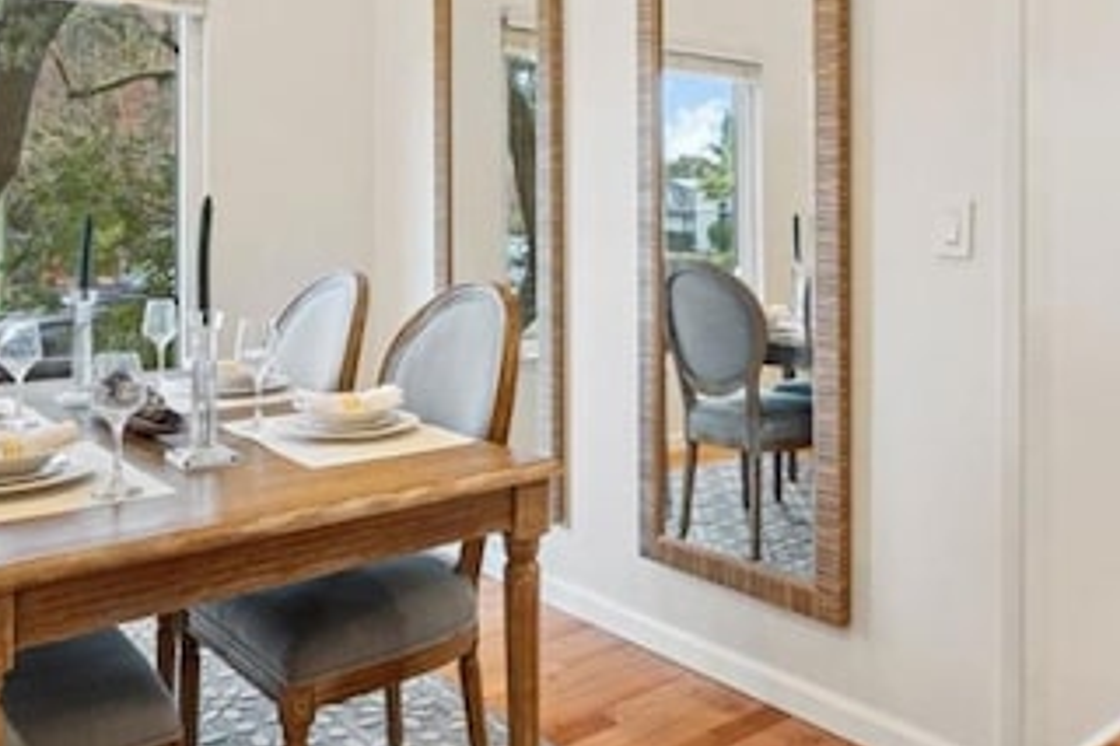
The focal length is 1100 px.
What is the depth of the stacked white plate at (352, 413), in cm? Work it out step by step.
Edges: (285, 431), (416, 416)
True size ≈ 23.7 cm
Apparent size = √((416 − 285)² + (431 − 416)²) = 132 px
Distance from the camera = focal length × true size / apparent size = 1100 × 23.7 / 132 = 197.5 cm
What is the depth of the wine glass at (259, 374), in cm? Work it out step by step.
Edges: (261, 324), (261, 418)
True size ≈ 19.2 cm
Apparent size = 418 − 324 = 94 px
Distance from the camera = focal length × true size / apparent size = 1100 × 19.2 / 94 = 224.7 cm
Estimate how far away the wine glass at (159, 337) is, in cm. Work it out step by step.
Edges: (159, 296), (159, 371)
True size ≈ 13.2 cm
Apparent size = 371 − 296 = 75 px
Distance from the camera = focal length × true size / apparent size = 1100 × 13.2 / 75 = 193.6 cm
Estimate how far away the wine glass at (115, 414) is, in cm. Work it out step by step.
Edges: (106, 353), (127, 497)
True size ≈ 22.7 cm
Apparent size = √((127 − 106)² + (497 − 353)²) = 146 px
Distance from the camera = focal length × true size / apparent size = 1100 × 22.7 / 146 = 171.0 cm
